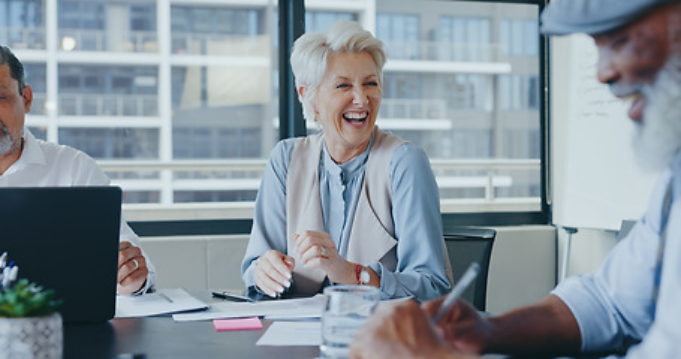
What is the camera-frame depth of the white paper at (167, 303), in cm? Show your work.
Opposite edges: (115, 315), (207, 304)
Actual size parallel to the image plane ≈ 22.8 cm
Size in the image = sqrt((207 - 115)^2 + (315 - 304)^2) = 93 px
Focal length ≈ 730 px
Depth = focal length * actual size / size in the image = 730 * 22.8 / 93 = 179.0 cm
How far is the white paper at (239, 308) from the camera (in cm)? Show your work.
Opposite edges: (172, 314), (324, 307)
Actual size parallel to the image plane ≈ 35.1 cm
Size in the image = sqrt((324 - 172)^2 + (314 - 307)^2) = 152 px
Depth = focal length * actual size / size in the image = 730 * 35.1 / 152 = 168.6 cm
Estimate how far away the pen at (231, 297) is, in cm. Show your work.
Opposite edges: (211, 293), (252, 300)
Actual size parallel to the image plane ≈ 10.9 cm
Size in the image = sqrt((252 - 211)^2 + (300 - 293)^2) = 42 px
Depth = focal length * actual size / size in the image = 730 * 10.9 / 42 = 189.5 cm
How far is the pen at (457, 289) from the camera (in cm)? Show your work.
Opposite edges: (479, 264), (434, 322)
Actual size parallel to the image plane ≈ 10.9 cm
Size in the image = sqrt((479 - 434)^2 + (322 - 264)^2) = 73 px
Depth = focal length * actual size / size in the image = 730 * 10.9 / 73 = 109.0 cm
